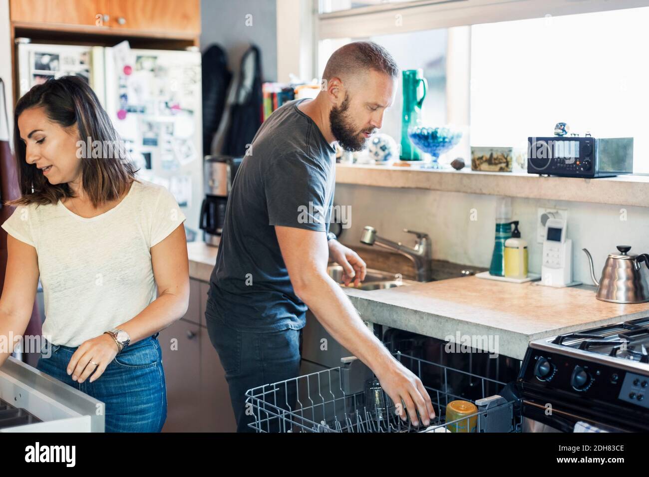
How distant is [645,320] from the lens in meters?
1.93

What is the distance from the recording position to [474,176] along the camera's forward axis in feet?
8.48

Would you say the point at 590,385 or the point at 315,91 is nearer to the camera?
the point at 590,385

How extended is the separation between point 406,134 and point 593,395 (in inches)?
62.2

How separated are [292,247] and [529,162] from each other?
1020 mm

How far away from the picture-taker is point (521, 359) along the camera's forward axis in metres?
1.88

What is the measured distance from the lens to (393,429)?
176cm

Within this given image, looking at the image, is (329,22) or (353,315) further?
(329,22)

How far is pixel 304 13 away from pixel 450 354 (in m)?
1.86

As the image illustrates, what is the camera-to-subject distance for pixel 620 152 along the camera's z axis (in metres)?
2.32

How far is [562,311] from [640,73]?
871 mm

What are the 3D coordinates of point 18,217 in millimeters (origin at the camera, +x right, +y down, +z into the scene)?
(-711, -48, 1773)

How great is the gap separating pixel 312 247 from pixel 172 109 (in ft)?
7.17

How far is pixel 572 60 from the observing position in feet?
8.63

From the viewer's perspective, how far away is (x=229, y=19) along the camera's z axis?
12.3 ft

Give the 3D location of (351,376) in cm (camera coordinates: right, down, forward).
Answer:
(6, 33, 179)

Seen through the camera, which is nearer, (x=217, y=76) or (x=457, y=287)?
(x=457, y=287)

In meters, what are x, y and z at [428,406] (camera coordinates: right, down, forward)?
(0.21, 0.33, 1.52)

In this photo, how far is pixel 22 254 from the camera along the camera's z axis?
5.78ft

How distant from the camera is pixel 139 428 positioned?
1762mm
